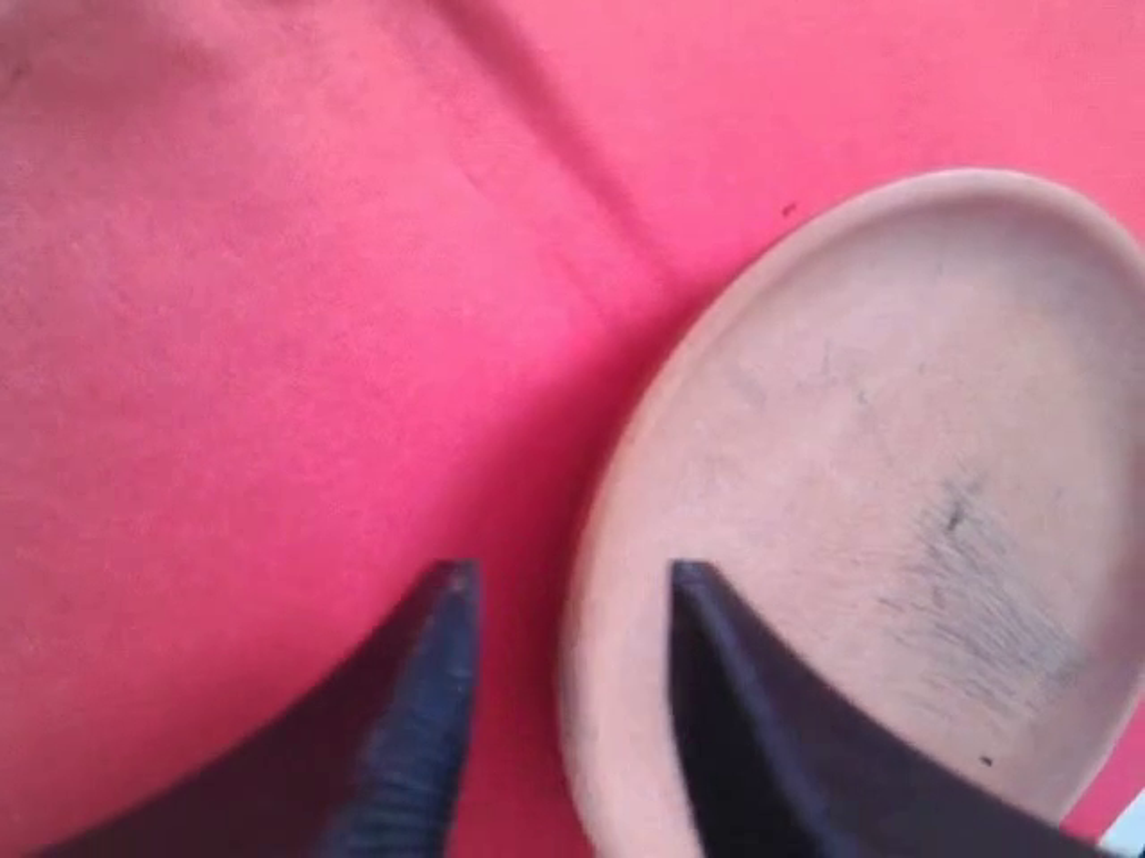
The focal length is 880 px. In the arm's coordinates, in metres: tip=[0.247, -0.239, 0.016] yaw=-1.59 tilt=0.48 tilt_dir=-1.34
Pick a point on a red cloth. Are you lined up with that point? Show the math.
Red cloth: at (233, 320)
Spot straight below the gripper: (513, 556)
Gap right in the image ~ -0.038 m
Gap up in the image ~ 0.040 m
Image right, in the arm's axes = (cos(yaw), sin(yaw)) = (cos(-1.59), sin(-1.59)) = (-0.019, -1.000)
Image up, in the arm's axes = (-sin(yaw), cos(yaw)) = (1.000, -0.019)
Move = gap right * image right + gap up * image up = -0.038 * (-0.019, -1.000) + 0.040 * (1.000, -0.019) = (0.041, 0.037) m
Goal = tip + move = (0.247, -0.239) + (0.041, 0.037) = (0.288, -0.202) m
Length of the move = sqrt(0.041**2 + 0.037**2) = 0.055 m
Lined up (within 0.02 m)? 0.055 >= 0.02, so no
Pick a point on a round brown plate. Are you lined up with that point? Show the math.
Round brown plate: at (861, 519)
Spot straight below the gripper: (513, 556)
Gap right in the image ~ 0.061 m
Gap up in the image ~ 0.000 m
Image right, in the arm's axes = (cos(yaw), sin(yaw)) = (cos(-1.59), sin(-1.59)) = (-0.019, -1.000)
Image up, in the arm's axes = (-sin(yaw), cos(yaw)) = (1.000, -0.019)
Move = gap right * image right + gap up * image up = 0.061 * (-0.019, -1.000) + 0.000 * (1.000, -0.019) = (-0.001, -0.061) m
Goal = tip + move = (0.247, -0.239) + (-0.001, -0.061) = (0.246, -0.300) m
Length of the move = sqrt((-0.001)**2 + (-0.061)**2) = 0.061 m
Lined up (within 0.02 m)? 0.061 >= 0.02, so no
